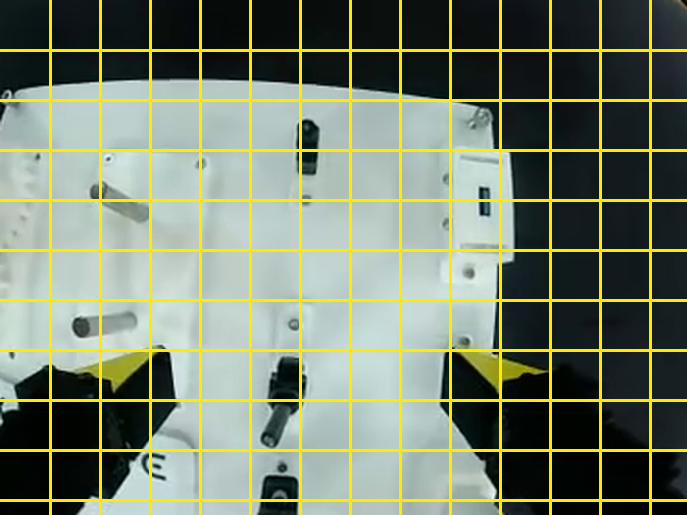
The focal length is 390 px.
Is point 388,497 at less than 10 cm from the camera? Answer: No.
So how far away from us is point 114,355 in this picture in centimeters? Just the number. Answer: 15.4
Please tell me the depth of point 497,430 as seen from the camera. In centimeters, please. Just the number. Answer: 7.7
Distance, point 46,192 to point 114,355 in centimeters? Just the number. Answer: 9.6
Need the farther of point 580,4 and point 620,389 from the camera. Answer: point 580,4
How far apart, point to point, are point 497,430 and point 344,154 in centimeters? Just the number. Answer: 13.8
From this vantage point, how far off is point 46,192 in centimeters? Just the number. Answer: 16.1
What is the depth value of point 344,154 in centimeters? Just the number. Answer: 17.7
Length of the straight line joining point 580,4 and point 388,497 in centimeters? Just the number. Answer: 35.5
